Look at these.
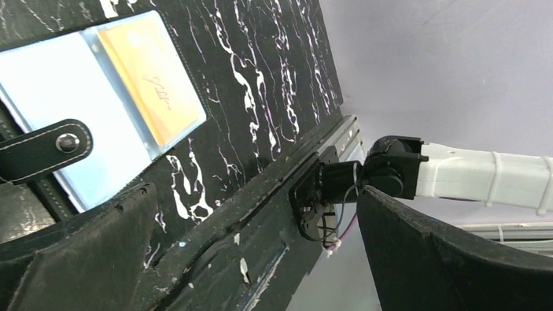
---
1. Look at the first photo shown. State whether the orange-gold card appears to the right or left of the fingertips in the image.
left
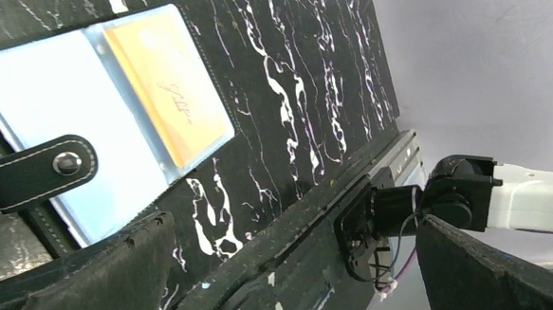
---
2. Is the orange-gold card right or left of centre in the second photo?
left
